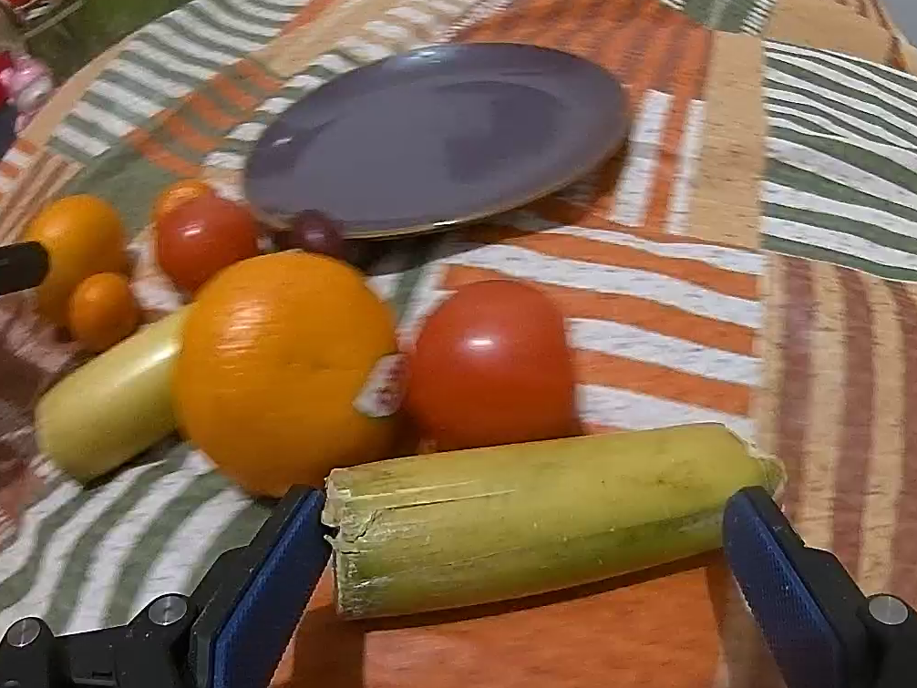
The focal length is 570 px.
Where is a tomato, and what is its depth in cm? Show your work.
Location: (489, 360)
Edge pixels: (409, 372), (569, 353)
Span in pixels = sqrt((569 - 409)^2 + (372 - 353)^2) = 161 px
True span ≈ 4.2 cm
Distance from the camera = focal length * true span / span in pixels = 570 * 4.2 / 161 = 14.9 cm
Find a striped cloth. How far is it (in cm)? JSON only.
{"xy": [788, 266], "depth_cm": 20.2}
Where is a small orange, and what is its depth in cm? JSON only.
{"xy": [104, 315], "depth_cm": 18.8}
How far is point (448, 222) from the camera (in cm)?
19.8
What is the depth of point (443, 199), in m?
0.226
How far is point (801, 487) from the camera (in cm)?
15.6
